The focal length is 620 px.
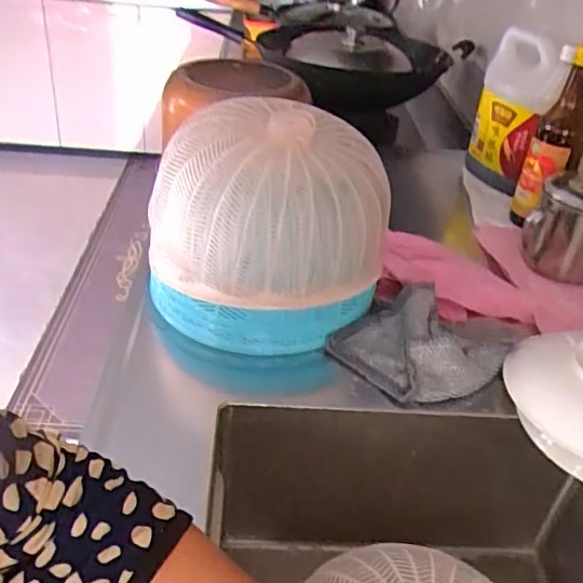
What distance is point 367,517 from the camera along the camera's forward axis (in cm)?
66.2

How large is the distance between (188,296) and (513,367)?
1.048 feet

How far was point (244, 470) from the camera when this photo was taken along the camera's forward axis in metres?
0.603

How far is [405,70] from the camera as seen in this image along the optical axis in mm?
1289

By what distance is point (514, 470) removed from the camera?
0.620 metres

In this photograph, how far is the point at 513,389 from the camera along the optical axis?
0.579m

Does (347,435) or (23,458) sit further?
(347,435)

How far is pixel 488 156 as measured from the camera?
1.013 metres

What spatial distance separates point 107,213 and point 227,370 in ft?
7.072

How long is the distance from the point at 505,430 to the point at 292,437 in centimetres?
20.1

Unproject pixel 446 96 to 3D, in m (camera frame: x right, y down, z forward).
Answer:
(0.367, -0.461, 1.475)

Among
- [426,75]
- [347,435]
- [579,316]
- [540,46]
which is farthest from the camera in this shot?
[426,75]

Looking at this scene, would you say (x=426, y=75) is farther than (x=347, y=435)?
Yes

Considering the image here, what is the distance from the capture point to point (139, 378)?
76.2 centimetres

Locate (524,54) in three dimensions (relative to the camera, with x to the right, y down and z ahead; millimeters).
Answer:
(342, -348, 916)

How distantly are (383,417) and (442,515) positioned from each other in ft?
0.547

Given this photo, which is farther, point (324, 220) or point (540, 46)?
point (540, 46)

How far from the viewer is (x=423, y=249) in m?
0.763

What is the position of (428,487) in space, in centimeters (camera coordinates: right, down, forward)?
(14.0, 20.1, 64.0)

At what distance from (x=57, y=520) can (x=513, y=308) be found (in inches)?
21.07

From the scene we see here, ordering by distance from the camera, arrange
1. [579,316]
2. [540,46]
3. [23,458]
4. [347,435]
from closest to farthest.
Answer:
[23,458], [347,435], [579,316], [540,46]

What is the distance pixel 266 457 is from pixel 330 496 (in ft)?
0.302

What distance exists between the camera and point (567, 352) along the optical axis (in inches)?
23.33
